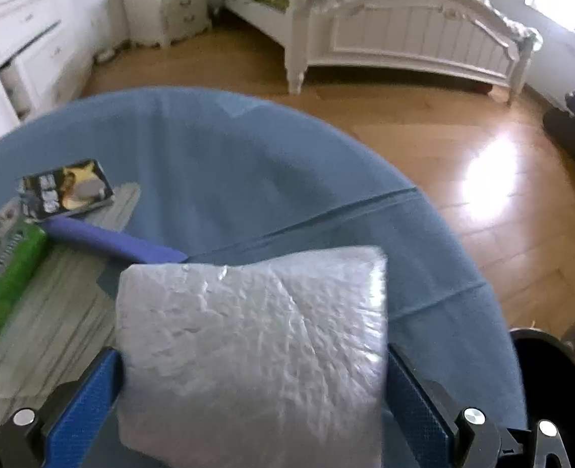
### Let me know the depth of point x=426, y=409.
7.2cm

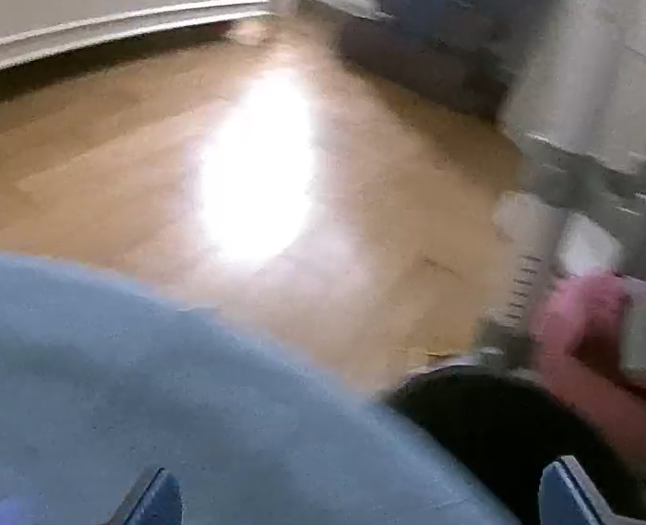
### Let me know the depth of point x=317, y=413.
24.5cm

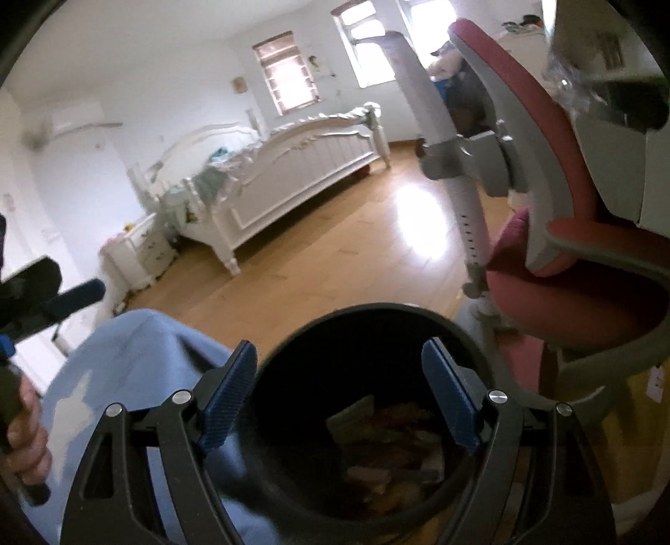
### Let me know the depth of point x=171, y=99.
233.7cm

